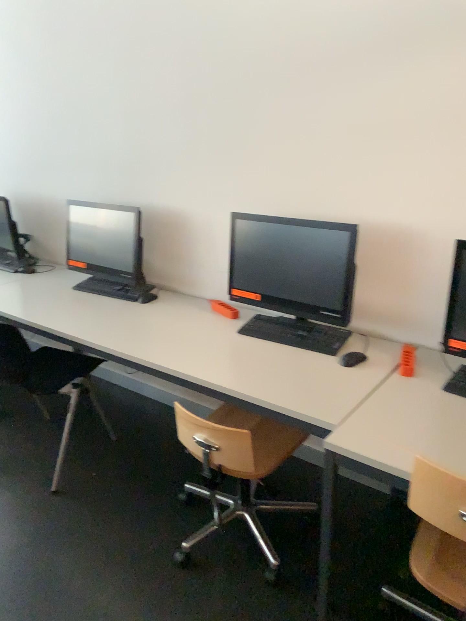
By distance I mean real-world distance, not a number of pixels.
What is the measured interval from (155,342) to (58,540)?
0.88 metres

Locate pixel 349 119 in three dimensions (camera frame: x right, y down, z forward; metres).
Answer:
(0.45, -0.71, 1.98)

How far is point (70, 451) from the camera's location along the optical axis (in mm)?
2619

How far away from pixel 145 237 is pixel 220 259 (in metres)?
0.53

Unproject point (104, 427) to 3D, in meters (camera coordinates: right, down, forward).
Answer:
(-0.68, 0.65, 2.74)

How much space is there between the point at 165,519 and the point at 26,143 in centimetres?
242

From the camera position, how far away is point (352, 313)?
86.8 inches

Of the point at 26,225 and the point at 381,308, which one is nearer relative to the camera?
the point at 381,308

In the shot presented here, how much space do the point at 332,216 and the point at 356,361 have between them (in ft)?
2.03

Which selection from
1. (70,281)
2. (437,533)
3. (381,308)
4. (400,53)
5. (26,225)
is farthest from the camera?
(26,225)

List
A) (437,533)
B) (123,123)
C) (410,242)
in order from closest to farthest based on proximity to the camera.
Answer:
(437,533)
(410,242)
(123,123)

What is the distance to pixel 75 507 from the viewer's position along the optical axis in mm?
2246

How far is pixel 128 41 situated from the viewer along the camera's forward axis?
8.32ft

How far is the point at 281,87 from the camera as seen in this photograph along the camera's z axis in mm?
2113

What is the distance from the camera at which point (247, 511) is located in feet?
7.04

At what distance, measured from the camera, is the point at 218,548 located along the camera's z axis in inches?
79.4

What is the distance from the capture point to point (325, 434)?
152 cm

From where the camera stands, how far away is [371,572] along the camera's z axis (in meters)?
1.89

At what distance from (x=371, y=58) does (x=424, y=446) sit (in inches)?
53.4

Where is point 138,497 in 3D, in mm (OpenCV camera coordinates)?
(-416, 860, 2295)

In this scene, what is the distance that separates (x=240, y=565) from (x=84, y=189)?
2185 millimetres

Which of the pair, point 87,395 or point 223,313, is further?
point 87,395

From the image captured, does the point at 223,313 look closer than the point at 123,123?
Yes
